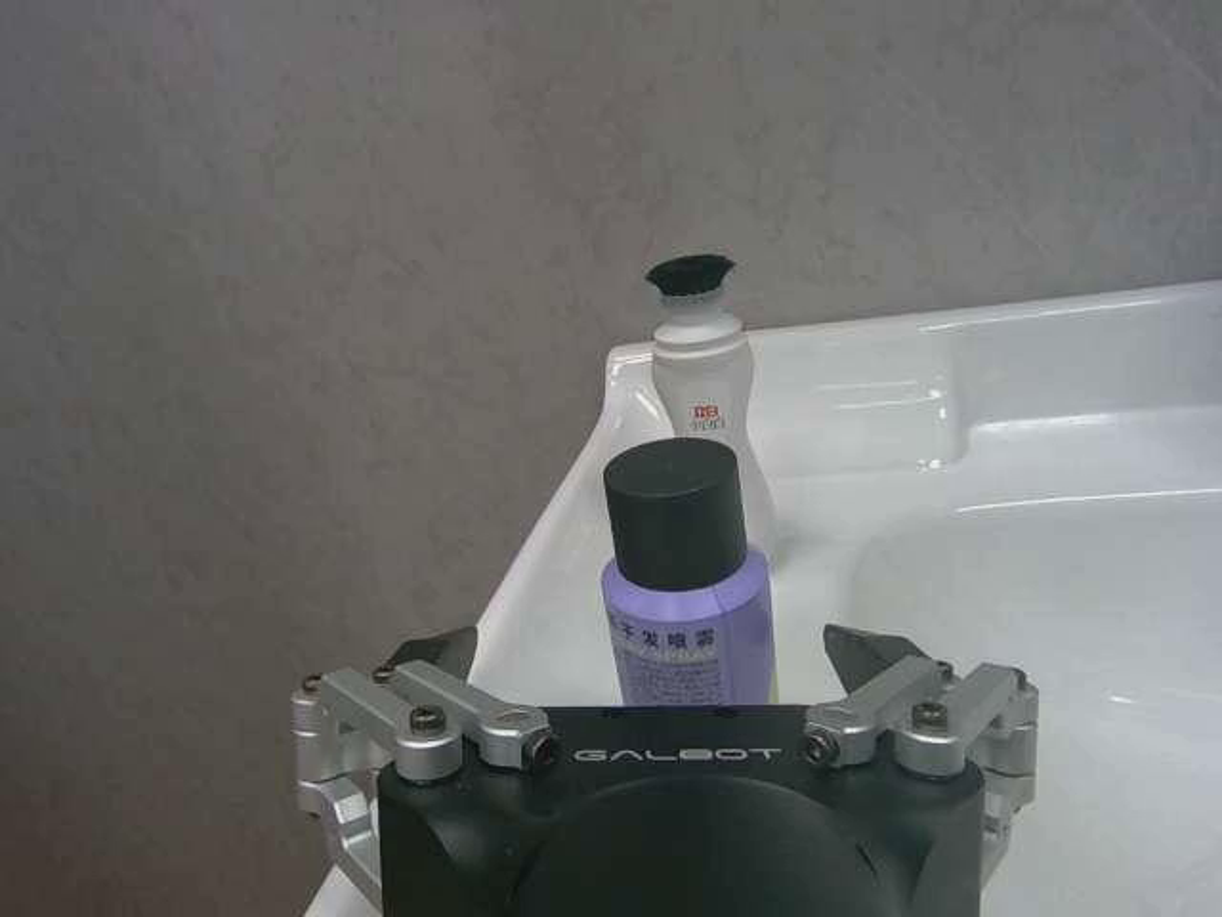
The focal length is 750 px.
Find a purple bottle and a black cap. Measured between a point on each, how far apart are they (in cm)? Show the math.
Purple bottle: pixel (684, 583), depth ≈ 17.5 cm
Black cap: pixel (673, 488), depth ≈ 17.2 cm
Difference in the image plane ≈ 2.3 cm
Depth difference = 17.5 - 17.2 = 0.3 cm
Distance = √(difference in the image plane² + depth difference²) = √(2.3² + 0.3²) = 2.3 cm
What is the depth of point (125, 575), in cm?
70.8
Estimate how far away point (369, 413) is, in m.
0.578
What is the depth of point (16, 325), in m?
0.610
